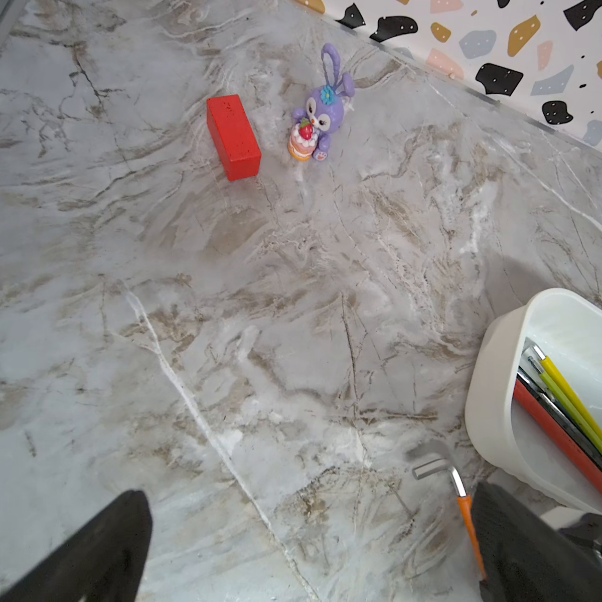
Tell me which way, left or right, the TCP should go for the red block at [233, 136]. left
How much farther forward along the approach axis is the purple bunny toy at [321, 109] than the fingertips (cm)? 27.2 centimetres
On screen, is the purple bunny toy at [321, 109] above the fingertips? yes
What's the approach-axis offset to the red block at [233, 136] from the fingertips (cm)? 25.5 centimetres
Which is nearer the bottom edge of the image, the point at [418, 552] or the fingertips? the point at [418, 552]
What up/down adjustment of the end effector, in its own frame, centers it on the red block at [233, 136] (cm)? up 8.4 centimetres
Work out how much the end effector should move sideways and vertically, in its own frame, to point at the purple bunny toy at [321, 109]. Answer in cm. right 0.8 centimetres, up 10.4 centimetres
